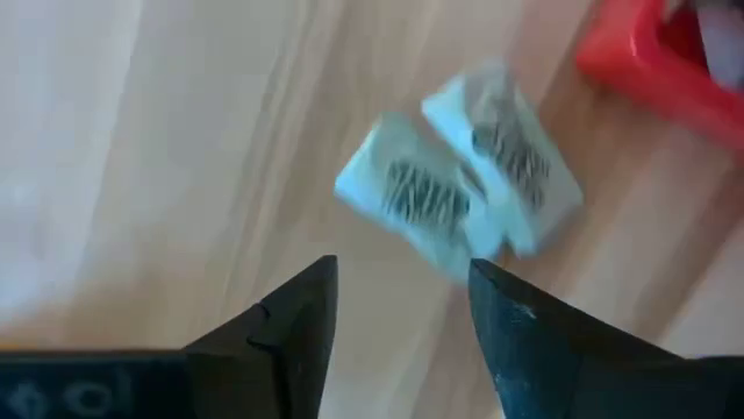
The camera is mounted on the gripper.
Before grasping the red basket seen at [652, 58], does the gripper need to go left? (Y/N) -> N
